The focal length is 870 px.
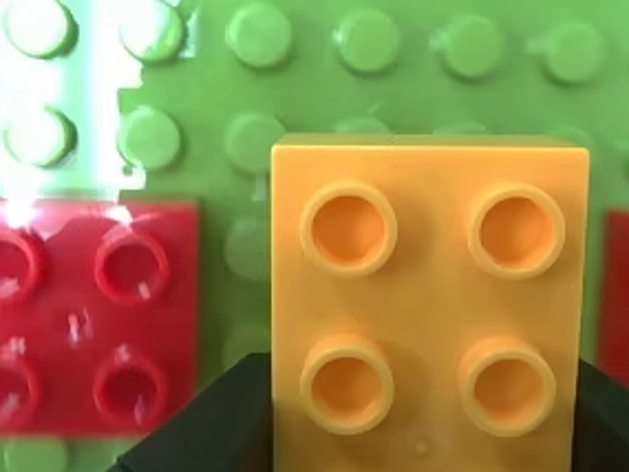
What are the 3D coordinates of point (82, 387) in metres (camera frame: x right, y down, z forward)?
(-0.031, 0.020, 0.119)

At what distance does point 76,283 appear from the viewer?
0.117 m

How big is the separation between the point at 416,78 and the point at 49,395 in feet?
0.233

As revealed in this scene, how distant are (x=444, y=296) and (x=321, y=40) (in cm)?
5.8

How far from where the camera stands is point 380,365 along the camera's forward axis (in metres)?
0.087

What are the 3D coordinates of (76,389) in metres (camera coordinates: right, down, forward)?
(-0.032, 0.021, 0.119)

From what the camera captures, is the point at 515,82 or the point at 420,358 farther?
the point at 515,82

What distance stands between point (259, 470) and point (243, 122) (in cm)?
6.3

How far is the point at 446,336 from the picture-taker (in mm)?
89

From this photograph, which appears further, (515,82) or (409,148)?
(515,82)

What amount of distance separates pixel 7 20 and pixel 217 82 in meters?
0.032

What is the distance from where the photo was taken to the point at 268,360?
10.2 centimetres

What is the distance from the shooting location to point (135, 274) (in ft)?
0.386

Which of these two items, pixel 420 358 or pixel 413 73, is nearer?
pixel 420 358

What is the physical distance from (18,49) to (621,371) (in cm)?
10.3

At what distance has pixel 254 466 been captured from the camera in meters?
0.081

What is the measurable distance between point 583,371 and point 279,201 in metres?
0.040

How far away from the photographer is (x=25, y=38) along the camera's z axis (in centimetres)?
12.9

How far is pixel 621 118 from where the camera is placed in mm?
138

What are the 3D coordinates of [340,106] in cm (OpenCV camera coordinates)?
(0.4, -2.0, 13.4)

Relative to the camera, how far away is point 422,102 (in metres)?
0.135
